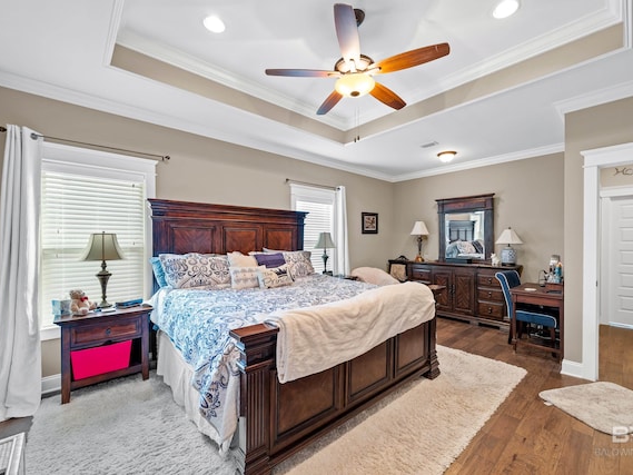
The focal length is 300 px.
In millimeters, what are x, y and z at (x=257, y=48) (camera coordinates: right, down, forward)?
(-517, -1682, 2662)

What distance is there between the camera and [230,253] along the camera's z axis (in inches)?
150

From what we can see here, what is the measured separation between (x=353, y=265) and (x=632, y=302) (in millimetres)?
4475

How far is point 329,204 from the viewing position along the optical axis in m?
5.27

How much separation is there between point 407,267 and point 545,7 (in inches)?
169

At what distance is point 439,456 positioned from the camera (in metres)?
1.88

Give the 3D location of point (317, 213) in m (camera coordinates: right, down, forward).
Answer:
(0.03, -0.42, 5.16)

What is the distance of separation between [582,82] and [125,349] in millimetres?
4927

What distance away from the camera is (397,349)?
8.41 ft

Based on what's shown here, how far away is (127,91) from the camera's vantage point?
2941 millimetres

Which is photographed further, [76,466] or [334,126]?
[334,126]

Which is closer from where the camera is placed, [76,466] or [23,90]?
[76,466]

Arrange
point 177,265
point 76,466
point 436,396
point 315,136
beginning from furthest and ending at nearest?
point 315,136 > point 177,265 > point 436,396 > point 76,466

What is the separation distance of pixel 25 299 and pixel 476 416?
150 inches

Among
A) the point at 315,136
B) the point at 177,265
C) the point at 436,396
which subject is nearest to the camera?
the point at 436,396

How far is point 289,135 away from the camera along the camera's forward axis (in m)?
3.94

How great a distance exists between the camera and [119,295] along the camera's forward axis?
326cm

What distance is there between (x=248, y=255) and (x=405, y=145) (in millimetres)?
2749

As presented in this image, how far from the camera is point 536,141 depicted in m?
4.15

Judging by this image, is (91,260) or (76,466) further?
(91,260)

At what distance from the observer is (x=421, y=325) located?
2847 millimetres

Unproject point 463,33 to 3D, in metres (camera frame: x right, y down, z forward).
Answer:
(1.22, -1.68, 2.38)

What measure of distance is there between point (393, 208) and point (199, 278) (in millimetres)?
4623
